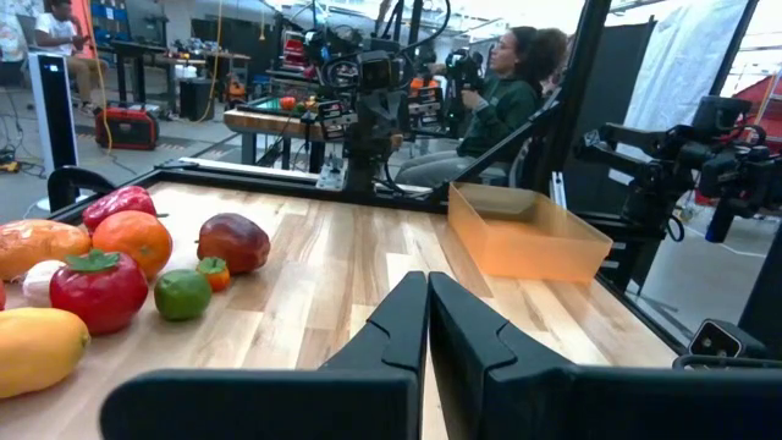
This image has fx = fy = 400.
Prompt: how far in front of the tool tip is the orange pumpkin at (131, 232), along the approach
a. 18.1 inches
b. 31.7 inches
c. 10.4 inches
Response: c

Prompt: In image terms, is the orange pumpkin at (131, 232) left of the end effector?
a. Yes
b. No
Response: a

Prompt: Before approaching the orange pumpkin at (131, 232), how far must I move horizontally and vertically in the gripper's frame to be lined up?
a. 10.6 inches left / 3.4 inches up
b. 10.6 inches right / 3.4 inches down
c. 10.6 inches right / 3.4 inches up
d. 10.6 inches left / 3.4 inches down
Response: d

